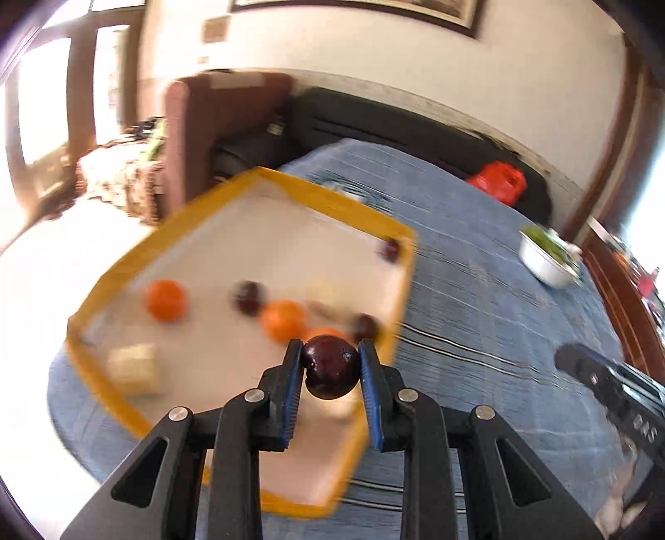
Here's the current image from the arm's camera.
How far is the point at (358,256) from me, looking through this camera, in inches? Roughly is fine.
~12 in.
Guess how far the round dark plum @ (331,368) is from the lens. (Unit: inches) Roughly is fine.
~4 in.
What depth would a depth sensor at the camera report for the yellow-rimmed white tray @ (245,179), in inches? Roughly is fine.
~12 in.
